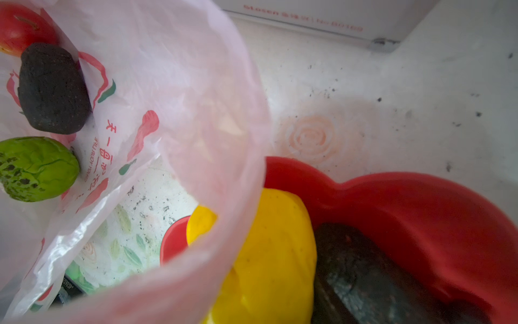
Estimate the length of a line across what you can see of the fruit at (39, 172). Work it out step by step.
True span ~ 6.7 cm
Endpoints: (39, 137), (39, 200)
Span in the image = 200 - 137 = 63 px
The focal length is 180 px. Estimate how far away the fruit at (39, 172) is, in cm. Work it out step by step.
Distance from the camera = focal length * true span / span in the image = 180 * 6.7 / 63 = 19.1 cm
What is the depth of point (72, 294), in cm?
32.0
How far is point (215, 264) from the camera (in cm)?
6.9
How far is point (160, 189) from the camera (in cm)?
20.3
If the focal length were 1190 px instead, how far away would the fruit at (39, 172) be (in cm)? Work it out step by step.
Distance from the camera = focal length * true span / span in the image = 1190 * 6.7 / 63 = 126.6 cm
